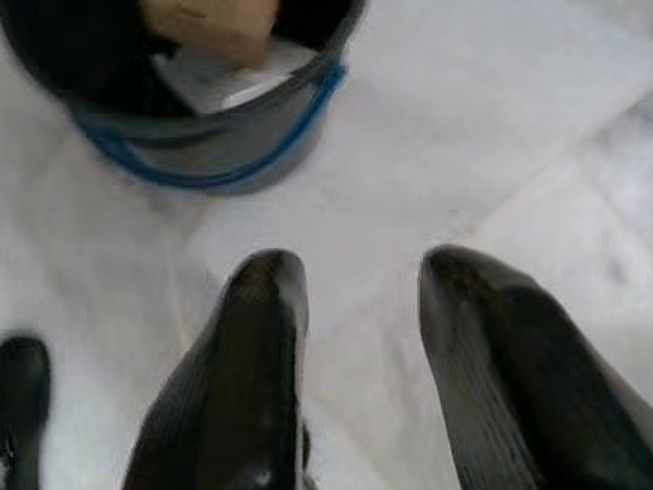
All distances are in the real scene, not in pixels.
What's the length of the vector from the spot at (573, 61) to the spot at (148, 239)?
roughly 527 millimetres

What's the length of the vector from the spot at (549, 251) to the spot at (356, 433)?
roughly 284 millimetres

What's the length of the vector from the spot at (529, 233) to the spot at (650, 411)?
roughly 641 millimetres

ok so the spot at (650, 411) and the spot at (573, 61), which one is further away from the camera in this shot
the spot at (573, 61)

What's the depth of the spot at (529, 233) in this frame?
roughly 679 millimetres

What's the camera's distance to the spot at (148, 239)?
roughly 667 millimetres

